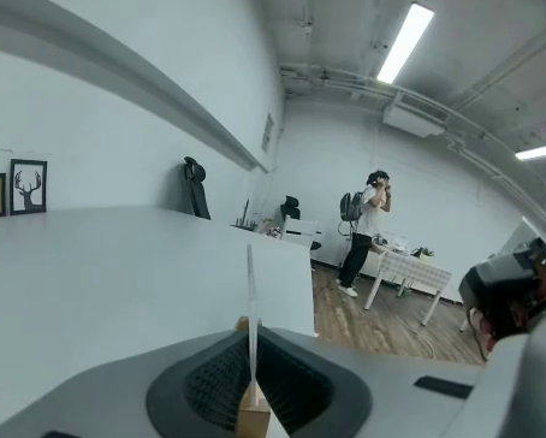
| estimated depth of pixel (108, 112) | 1.9ft |
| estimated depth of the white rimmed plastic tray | not in the image |
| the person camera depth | 7.0ft |
